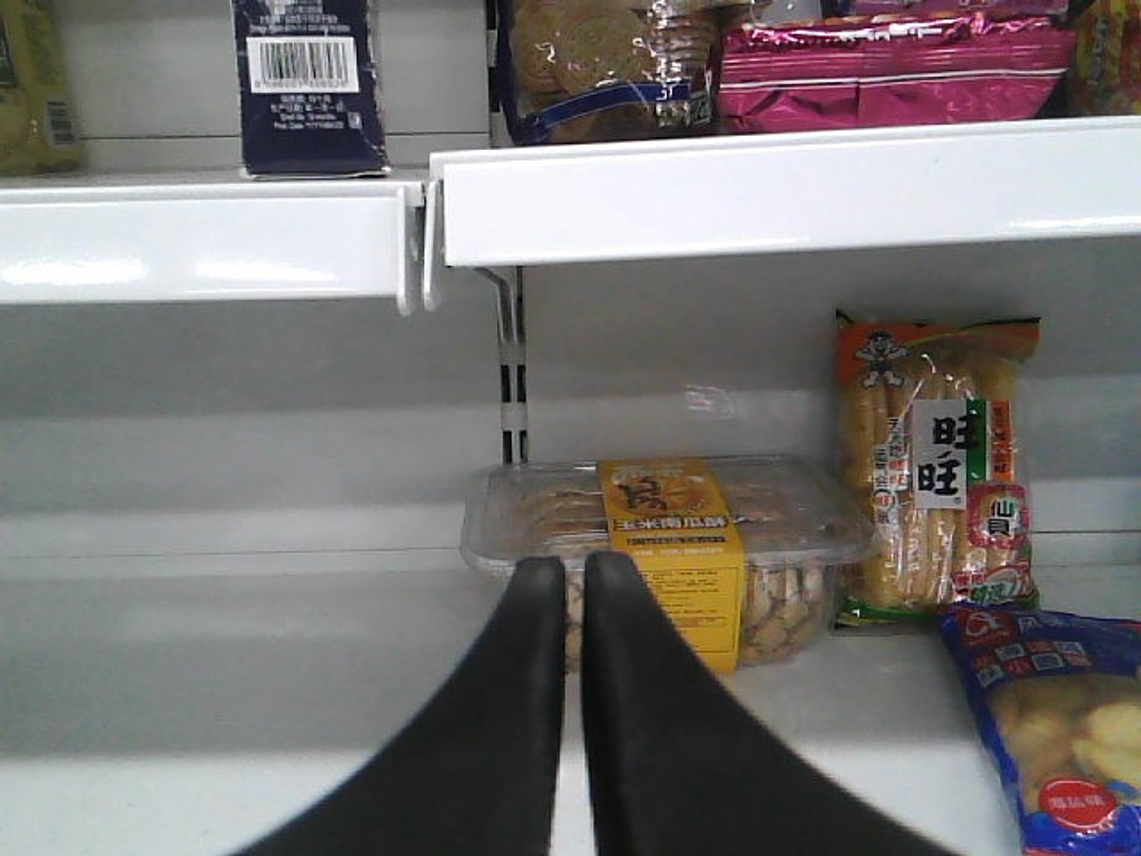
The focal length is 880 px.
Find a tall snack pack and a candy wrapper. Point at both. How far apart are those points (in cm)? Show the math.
Tall snack pack: pixel (929, 427), depth ≈ 56.1 cm
Candy wrapper: pixel (888, 70), depth ≈ 31.8 cm
Difference in the image plane ≈ 17.6 cm
Depth difference = 56.1 - 31.8 = 24.3 cm
Total distance = sqrt(difference in the image plane^2 + depth difference^2) = sqrt(17.6^2 + 24.3^2) = 30.0 cm
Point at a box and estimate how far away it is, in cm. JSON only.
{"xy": [797, 526], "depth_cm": 51.0}
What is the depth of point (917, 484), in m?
0.559
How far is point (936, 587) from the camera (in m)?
0.556
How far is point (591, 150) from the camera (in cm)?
23.7
